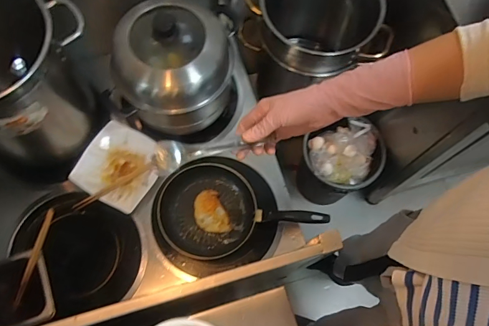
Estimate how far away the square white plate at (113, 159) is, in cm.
93.6
